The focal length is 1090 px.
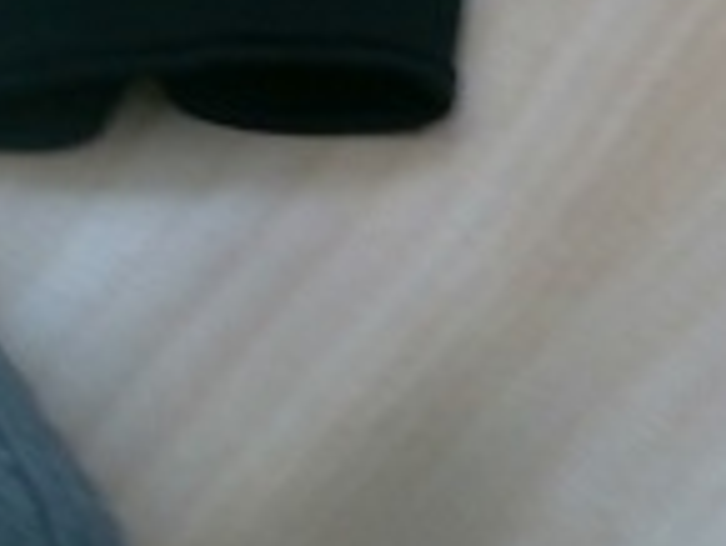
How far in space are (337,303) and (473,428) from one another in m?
0.027

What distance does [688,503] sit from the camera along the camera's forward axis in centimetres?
15.8

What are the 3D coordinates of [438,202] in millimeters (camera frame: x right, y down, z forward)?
(11, -11, 172)

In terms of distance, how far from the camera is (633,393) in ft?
0.534

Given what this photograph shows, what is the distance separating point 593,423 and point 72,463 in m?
0.074

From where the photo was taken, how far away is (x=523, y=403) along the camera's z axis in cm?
16.1

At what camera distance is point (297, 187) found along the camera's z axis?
17.1 centimetres

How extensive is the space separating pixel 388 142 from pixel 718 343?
0.192ft

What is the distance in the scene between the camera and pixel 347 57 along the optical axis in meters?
0.160

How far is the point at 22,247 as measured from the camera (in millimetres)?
165

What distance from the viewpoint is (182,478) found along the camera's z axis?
0.154 meters

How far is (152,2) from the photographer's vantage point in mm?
159

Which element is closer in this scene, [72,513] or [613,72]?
[72,513]

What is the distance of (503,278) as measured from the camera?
0.168 meters

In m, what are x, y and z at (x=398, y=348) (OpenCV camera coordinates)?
(0.005, 0.011, 0.163)

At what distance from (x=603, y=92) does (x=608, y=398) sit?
0.168 feet

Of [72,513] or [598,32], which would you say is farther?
[598,32]

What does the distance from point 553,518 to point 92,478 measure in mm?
65

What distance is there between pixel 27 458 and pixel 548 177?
89mm

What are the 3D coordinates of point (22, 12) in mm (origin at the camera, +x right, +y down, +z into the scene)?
(-52, -39, 159)
